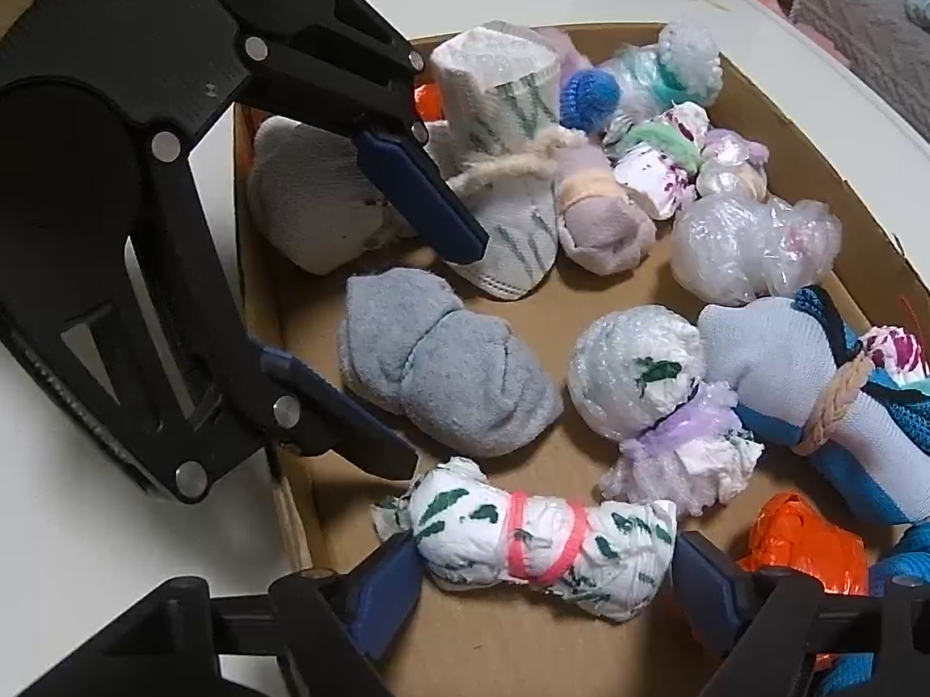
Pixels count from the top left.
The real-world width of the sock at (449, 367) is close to four centimetres.
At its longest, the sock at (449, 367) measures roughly seven centimetres.
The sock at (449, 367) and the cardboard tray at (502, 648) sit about eight centimetres from each other.
